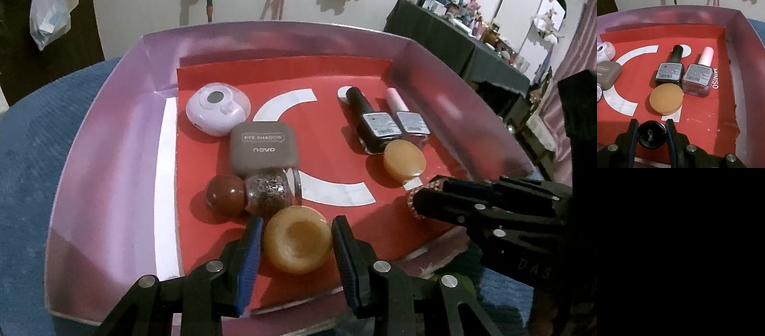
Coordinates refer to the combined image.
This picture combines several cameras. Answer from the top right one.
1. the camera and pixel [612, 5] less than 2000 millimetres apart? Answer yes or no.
yes
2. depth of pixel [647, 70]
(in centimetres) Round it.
20 centimetres
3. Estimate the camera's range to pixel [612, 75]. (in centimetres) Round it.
17 centimetres
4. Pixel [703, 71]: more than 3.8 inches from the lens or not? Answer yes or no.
yes
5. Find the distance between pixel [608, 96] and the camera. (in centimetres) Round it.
17 centimetres
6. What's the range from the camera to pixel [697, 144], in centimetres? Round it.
13 centimetres
